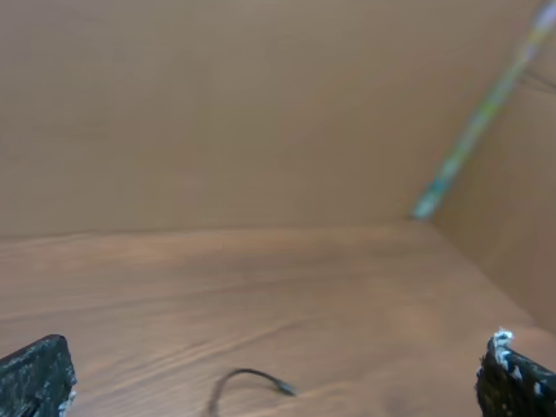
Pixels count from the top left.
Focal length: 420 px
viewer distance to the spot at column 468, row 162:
43.0 inches
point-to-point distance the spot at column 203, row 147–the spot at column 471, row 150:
28.7 inches
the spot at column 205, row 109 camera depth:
26.7 inches
